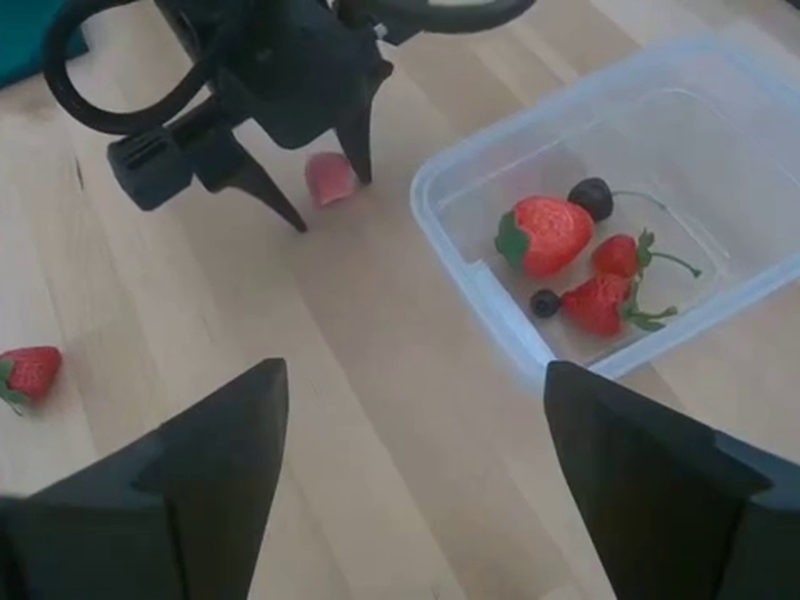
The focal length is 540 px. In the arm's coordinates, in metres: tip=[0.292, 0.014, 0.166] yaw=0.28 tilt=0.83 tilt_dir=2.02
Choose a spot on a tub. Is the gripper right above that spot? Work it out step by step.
Tub: at (777, 152)
Spot straight below the gripper: (461, 494)
Offset right in the picture ≈ 0.161 m
Offset up in the picture ≈ 0.143 m
Picture right, in the arm's axes = (cos(yaw), sin(yaw)) = (cos(0.28), sin(0.28)) = (0.961, 0.276)
Picture up, in the arm's axes = (-sin(yaw), cos(yaw)) = (-0.276, 0.961)
Move = offset right * picture right + offset up * picture up = 0.161 * (0.961, 0.276) + 0.143 * (-0.276, 0.961) = (0.115, 0.182) m
Goal = tip + move = (0.292, 0.014) + (0.115, 0.182) = (0.407, 0.196) m
Length of the move = sqrt(0.115^2 + 0.182^2) = 0.215 m
Lined up (within 0.02 m)? 0.215 >= 0.02, so no
